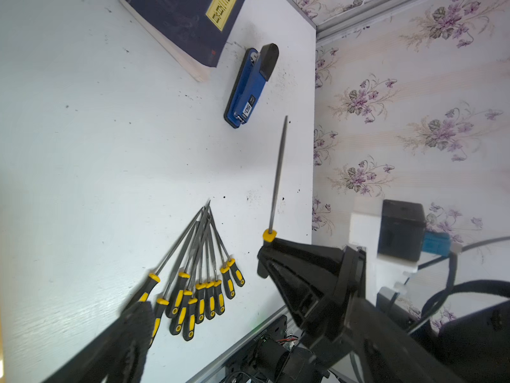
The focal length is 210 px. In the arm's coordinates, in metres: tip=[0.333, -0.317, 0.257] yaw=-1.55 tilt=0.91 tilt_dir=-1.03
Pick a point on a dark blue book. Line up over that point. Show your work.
Dark blue book: pixel (190, 26)
Where the gripper would land: (100, 224)
Offset right in the picture ≈ 0.114 m
Offset up in the picture ≈ 0.258 m
Picture right, in the arm's axes = (cos(yaw), sin(yaw)) = (cos(-1.55), sin(-1.55)) = (0.021, -1.000)
Picture up, in the arm's axes = (-sin(yaw), cos(yaw)) = (1.000, 0.021)
Move = offset right × picture right + offset up × picture up = 0.114 × (0.021, -1.000) + 0.258 × (1.000, 0.021) = (0.260, -0.109) m
New position = tip + move = (0.333, -0.317) + (0.260, -0.109) = (0.593, -0.426) m
Distance to move = √(0.260² + (-0.109)²) = 0.282 m
Lined up already (within 0.02 m)? 0.282 ≥ 0.02, so no
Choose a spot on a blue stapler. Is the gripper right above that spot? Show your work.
Blue stapler: pixel (258, 61)
Where the gripper would land: (100, 224)
Offset right in the picture ≈ 0.242 m
Offset up in the picture ≈ 0.249 m
Picture right, in the arm's axes = (cos(yaw), sin(yaw)) = (cos(-1.55), sin(-1.55)) = (0.021, -1.000)
Picture up, in the arm's axes = (-sin(yaw), cos(yaw)) = (1.000, 0.021)
Move = offset right × picture right + offset up × picture up = 0.242 × (0.021, -1.000) + 0.249 × (1.000, 0.021) = (0.254, -0.237) m
New position = tip + move = (0.333, -0.317) + (0.254, -0.237) = (0.587, -0.554) m
Distance to move = √(0.254² + (-0.237)²) = 0.347 m
Lined up (within 0.02 m)? 0.347 ≥ 0.02, so no
